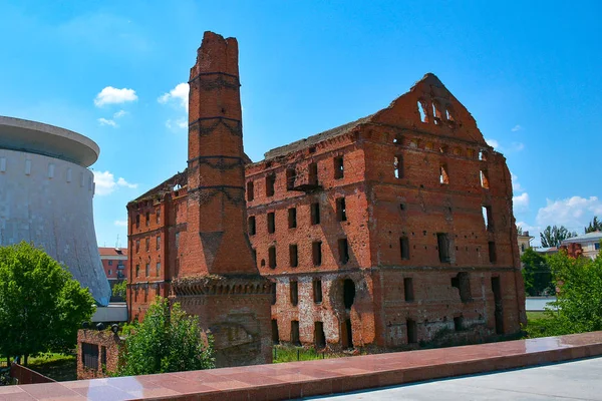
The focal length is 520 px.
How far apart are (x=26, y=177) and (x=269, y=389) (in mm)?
45712

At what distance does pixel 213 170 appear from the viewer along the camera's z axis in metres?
21.3

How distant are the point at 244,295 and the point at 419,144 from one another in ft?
48.5

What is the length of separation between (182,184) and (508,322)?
26.9m

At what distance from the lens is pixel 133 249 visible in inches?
1806

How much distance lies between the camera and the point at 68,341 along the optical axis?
25.7 meters

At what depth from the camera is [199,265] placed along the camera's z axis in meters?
20.3

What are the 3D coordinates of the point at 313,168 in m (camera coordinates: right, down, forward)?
(0.74, -1.85, 30.62)

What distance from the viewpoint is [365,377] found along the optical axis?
859 centimetres

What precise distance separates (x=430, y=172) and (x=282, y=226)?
9.35 m

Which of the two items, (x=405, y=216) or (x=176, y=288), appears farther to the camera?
(x=405, y=216)

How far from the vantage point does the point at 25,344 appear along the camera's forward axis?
24109 millimetres

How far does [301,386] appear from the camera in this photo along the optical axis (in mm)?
8008

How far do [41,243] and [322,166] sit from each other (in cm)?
2831

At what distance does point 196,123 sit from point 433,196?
14496 millimetres

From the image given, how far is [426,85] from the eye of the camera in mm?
31172

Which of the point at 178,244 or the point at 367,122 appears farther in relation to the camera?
the point at 178,244

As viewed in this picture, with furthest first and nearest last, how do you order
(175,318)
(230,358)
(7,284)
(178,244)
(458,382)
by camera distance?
(178,244) > (7,284) > (230,358) > (175,318) > (458,382)

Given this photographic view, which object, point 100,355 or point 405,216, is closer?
point 100,355

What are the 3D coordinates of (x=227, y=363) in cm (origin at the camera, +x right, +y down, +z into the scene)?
(-273, 604, 1934)

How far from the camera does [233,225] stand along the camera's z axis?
2086 cm

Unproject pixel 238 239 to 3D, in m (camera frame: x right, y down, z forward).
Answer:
(-2.50, 1.54, 20.81)

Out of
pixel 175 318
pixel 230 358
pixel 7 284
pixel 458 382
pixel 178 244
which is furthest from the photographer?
pixel 178 244
